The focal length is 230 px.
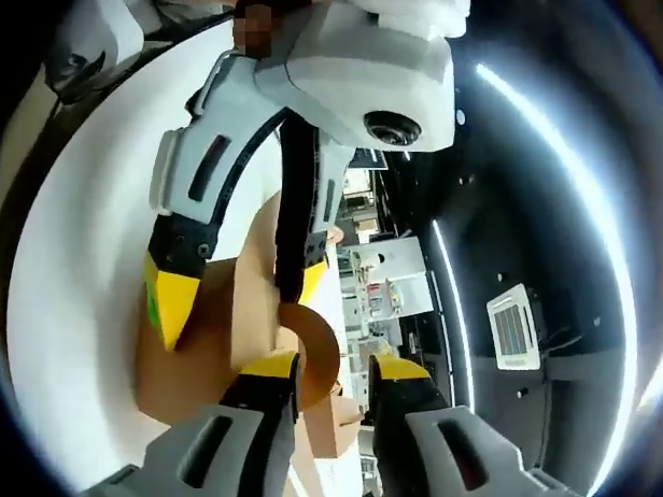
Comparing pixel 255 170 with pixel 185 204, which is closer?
pixel 185 204

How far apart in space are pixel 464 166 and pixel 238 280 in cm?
349.3

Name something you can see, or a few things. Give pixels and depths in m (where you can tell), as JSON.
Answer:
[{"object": "white table", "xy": [73, 269]}, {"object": "paper box", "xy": [208, 355], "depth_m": 0.088}]

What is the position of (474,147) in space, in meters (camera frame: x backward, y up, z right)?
(-2.349, 1.346, 1.896)

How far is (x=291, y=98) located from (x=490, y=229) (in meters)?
3.11

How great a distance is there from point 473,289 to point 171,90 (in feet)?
12.28

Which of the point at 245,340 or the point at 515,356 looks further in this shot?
the point at 515,356

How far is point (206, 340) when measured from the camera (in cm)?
9.1

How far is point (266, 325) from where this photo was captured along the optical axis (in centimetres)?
12.1

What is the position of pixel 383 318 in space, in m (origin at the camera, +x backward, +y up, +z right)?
(-3.818, -1.261, 0.929)

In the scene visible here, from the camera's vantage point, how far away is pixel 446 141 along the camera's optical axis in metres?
0.08

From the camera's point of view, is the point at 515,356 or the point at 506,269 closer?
the point at 515,356

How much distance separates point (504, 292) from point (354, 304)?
6.974 feet

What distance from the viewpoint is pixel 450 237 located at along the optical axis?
3.58m

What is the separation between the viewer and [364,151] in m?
0.63

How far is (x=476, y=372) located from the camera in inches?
107.68

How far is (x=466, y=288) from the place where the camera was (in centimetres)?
316.1

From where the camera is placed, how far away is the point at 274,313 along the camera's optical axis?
13.3 cm
